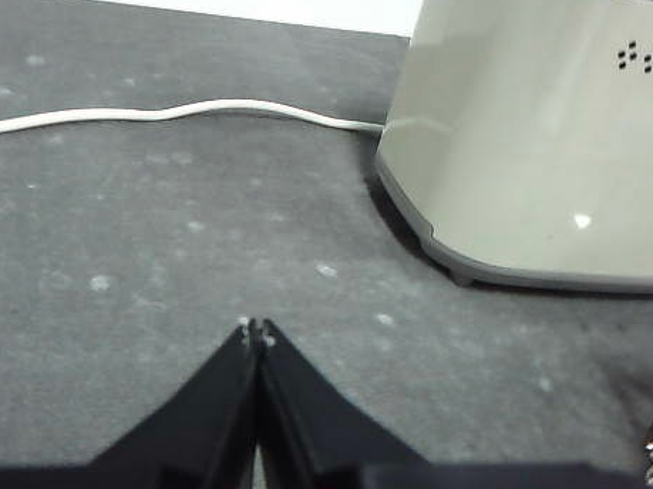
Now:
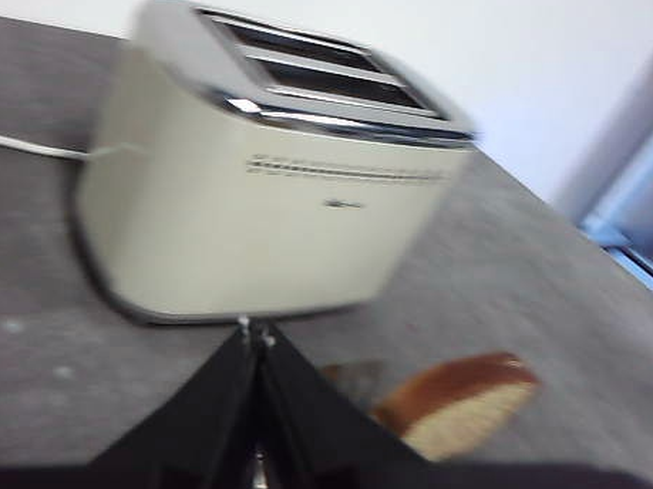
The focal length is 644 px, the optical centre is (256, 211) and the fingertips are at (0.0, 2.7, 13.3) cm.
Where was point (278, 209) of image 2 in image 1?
out of view
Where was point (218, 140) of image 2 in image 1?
[579, 22]
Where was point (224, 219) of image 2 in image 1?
[583, 137]
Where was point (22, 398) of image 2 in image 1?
[345, 338]
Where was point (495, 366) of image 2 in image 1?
out of view
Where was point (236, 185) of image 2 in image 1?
[598, 85]
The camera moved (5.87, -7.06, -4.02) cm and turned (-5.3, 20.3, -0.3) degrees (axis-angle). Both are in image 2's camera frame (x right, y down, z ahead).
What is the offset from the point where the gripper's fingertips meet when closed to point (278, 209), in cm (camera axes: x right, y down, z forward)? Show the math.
Match in image 1: out of view, so can't triangulate
Depth by eye ≈ 39.2 cm
Right of the camera = (x - centre x) * depth / focal length = (278 - 256) * 39.2 / 644 = 1.3 cm
Down from the camera = (y - centre y) * depth / focal length = (209 - 211) * 39.2 / 644 = -0.1 cm
Offset = (right, down, depth) - fingertips = (1.3, -0.1, 39.2) - (0.0, 2.7, 13.3) = (1.3, -2.8, 25.9) cm
Would the fingertips close on that exact spot? no
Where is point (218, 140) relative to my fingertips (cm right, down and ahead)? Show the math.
Match in image 1: (579, 22)
Lens distortion: small
Without the rotation = (579, 22) rotated by (5.3, -20.3, 0.3) degrees = (334, -21)
Disparity in y = -21 - 140 = -161 px
Pixels from centre = -21 - 211 = -232 px
Depth = (focal length * move down - pixels from centre * move ahead) / disparity = (644 * (-7.06) - (-232) * (-4.02)) / (-161) = (-4546.64 - 932.64) / (-161) = -5479.28 / (-161) = 34.0 cm
Right of the camera = (x - centre x) * depth / focal length = (218 - 256) * 34.0 / 644 = -2.0 cm
Down from the camera = (y - centre y) * depth / focal length = (140 - 211) * 34.0 / 644 = -3.7 cm
Offset = (right, down, depth) - fingertips = (-2.0, -3.7, 34.0) - (0.0, 2.7, 13.3) = (-2.0, -6.4, 20.7) cm
Would the fingertips close on that exact spot? no
